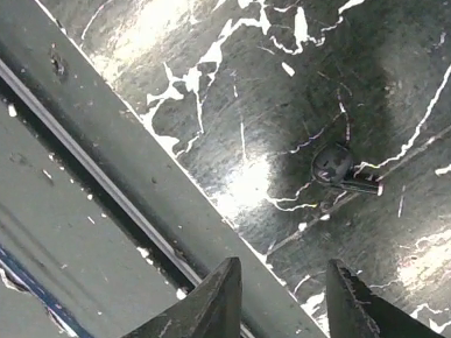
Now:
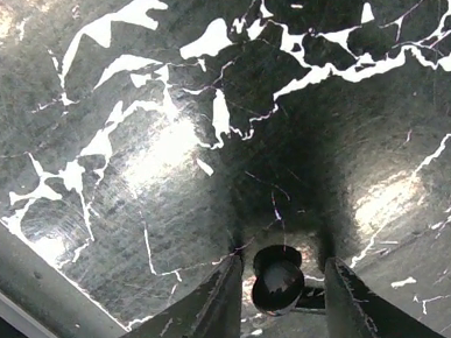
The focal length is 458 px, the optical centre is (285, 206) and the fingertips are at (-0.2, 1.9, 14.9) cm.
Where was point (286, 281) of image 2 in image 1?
[349, 167]
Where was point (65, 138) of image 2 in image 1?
[190, 49]
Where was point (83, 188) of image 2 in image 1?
[199, 89]
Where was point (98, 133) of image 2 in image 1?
[213, 44]
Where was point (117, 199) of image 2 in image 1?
[223, 98]
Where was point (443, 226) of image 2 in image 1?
out of view
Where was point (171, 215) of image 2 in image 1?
[262, 109]
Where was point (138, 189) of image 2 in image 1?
[238, 89]
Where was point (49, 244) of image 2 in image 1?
[170, 137]
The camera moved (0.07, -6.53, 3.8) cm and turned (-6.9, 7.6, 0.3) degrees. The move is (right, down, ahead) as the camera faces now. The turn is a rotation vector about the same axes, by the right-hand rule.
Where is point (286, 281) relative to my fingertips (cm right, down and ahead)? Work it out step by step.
Match in image 1: (349, 167)
Lens distortion: small
Corrected for the turn = (349, 167) rotated by (6.9, -7.6, -0.3) degrees = (288, 111)
Parallax in y = 111 - 281 = -170 px
Pixels from centre = 111 - 206 = -95 px
Depth = (focal length * move down - pixels from centre * move ahead) / parallax = (458 * (-6.53) - (-95) * 3.8) / (-170) = (-2990.74 - (-361)) / (-170) = -2629.74 / (-170) = 15.5 cm
Right of the camera = (x - centre x) * depth / focal length = (286 - 285) * 15.5 / 458 = 0.0 cm
Down from the camera = (y - centre y) * depth / focal length = (281 - 206) * 15.5 / 458 = 2.5 cm
Offset = (right, down, depth) - fingertips = (0.0, 2.5, 15.5) - (-0.2, 1.9, 14.9) = (0.2, 0.6, 0.6) cm
Is that point where the fingertips would close? yes
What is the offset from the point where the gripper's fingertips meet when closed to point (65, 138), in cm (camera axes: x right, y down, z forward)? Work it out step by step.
Match in image 1: (190, 49)
Lens distortion: small
Corrected for the turn = (190, 49) rotated by (6.9, -7.6, -0.3) degrees = (116, -23)
Parallax in y = -23 - 138 = -161 px
Pixels from centre = -23 - 206 = -229 px
Depth = (focal length * move down - pixels from centre * move ahead) / parallax = (458 * (-6.53) - (-229) * 3.8) / (-161) = (-2990.74 - (-870.2)) / (-161) = -2120.54 / (-161) = 13.2 cm
Right of the camera = (x - centre x) * depth / focal length = (65 - 285) * 13.2 / 458 = -6.3 cm
Down from the camera = (y - centre y) * depth / focal length = (138 - 206) * 13.2 / 458 = -2.0 cm
Offset = (right, down, depth) - fingertips = (-6.3, -2.0, 13.2) - (-0.2, 1.9, 14.9) = (-6.1, -3.9, -1.7) cm
Is that point where the fingertips would close? no
